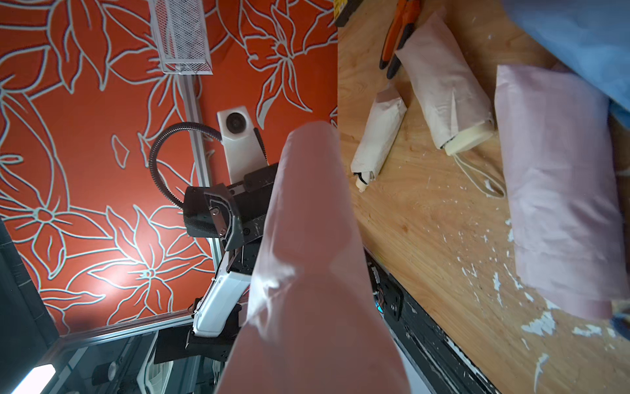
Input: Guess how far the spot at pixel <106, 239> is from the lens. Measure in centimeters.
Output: 65.6cm
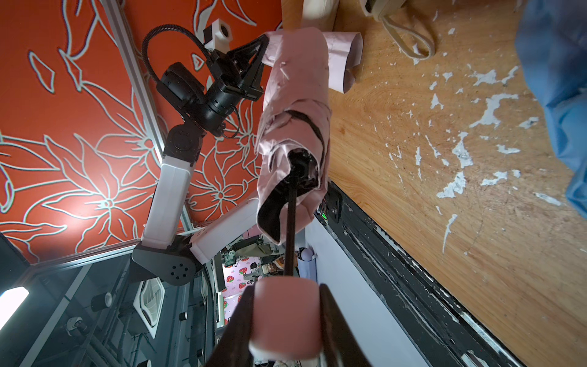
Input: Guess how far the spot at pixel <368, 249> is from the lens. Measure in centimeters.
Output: 38.4cm
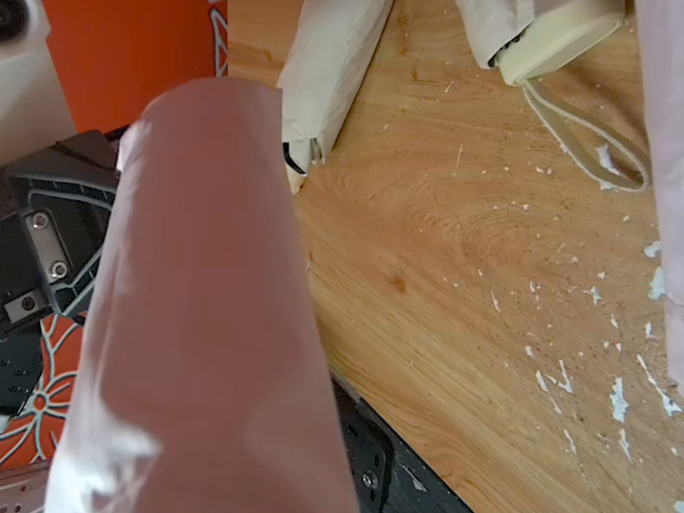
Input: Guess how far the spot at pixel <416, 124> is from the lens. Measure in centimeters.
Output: 41.3cm
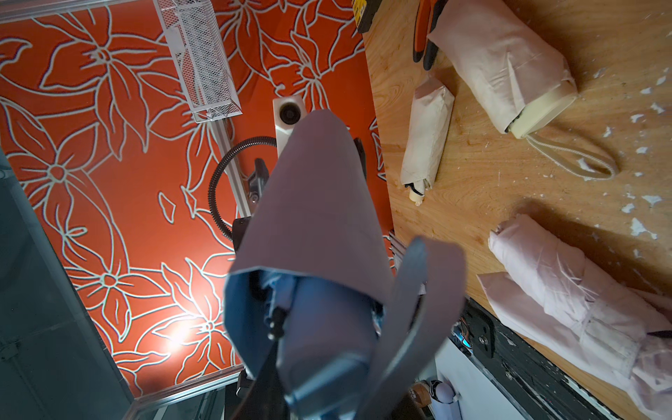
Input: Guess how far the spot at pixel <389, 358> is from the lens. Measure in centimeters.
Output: 6.1cm
